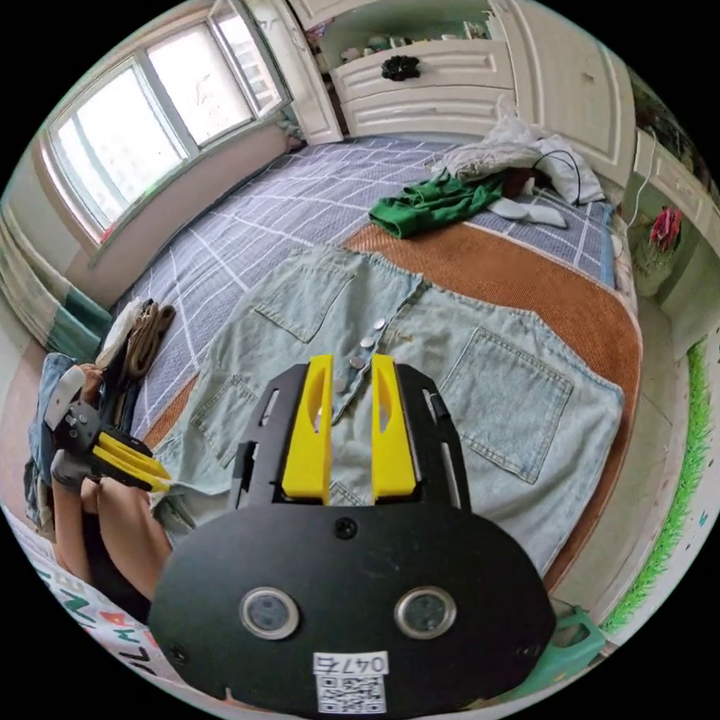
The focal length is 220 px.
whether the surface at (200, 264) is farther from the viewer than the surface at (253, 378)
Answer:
Yes
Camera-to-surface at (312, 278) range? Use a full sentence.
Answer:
The z-distance from the camera to the surface at (312, 278) is 538mm.
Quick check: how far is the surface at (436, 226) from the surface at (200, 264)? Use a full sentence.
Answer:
A string stretched from the surface at (436, 226) to the surface at (200, 264) would measure 1113mm.
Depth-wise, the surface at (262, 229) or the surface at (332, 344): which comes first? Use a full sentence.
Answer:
Of the surface at (262, 229) and the surface at (332, 344), the camera is closer to the surface at (332, 344).
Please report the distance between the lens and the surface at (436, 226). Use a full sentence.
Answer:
Seen from the camera, the surface at (436, 226) lies at a depth of 551mm.
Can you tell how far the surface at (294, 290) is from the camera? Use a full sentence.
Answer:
Seen from the camera, the surface at (294, 290) lies at a depth of 538mm.
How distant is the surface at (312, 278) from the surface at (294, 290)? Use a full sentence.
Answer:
In the real scene, the surface at (294, 290) and the surface at (312, 278) are separated by 53mm, point to point.
